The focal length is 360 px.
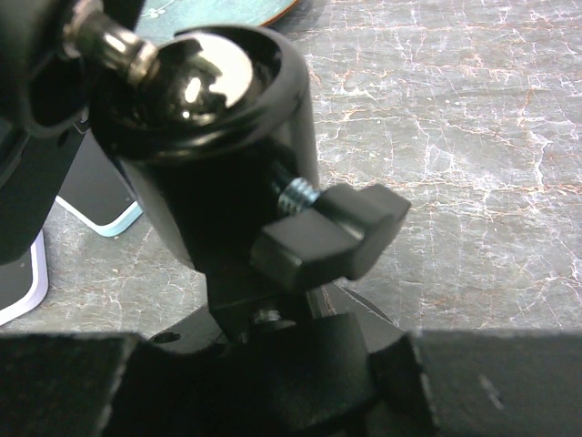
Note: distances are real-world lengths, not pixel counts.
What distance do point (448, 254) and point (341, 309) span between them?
0.460ft

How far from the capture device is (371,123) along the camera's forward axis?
0.269 metres

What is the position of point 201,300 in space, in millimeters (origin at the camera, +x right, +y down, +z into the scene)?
(-54, 50, 216)

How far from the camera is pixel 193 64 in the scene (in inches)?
2.68

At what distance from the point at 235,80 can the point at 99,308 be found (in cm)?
20.8

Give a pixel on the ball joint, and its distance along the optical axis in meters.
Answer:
(192, 91), 0.065 meters

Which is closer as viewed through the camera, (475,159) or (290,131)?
(290,131)

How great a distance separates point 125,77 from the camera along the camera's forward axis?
6.7 centimetres

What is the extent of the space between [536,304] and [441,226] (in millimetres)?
64

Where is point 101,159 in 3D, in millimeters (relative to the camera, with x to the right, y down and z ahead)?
(-148, -47, 278)

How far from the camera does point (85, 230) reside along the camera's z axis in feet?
0.846

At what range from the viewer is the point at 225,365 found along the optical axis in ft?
0.217

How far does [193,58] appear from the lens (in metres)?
0.069

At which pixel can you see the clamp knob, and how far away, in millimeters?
[331,228], 62 millimeters

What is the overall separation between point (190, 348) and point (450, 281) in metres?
0.173

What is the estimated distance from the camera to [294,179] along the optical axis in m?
0.074

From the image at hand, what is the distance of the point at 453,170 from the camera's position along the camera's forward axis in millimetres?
237

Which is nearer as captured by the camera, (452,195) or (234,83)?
(234,83)

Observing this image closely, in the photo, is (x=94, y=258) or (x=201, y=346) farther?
(x=94, y=258)
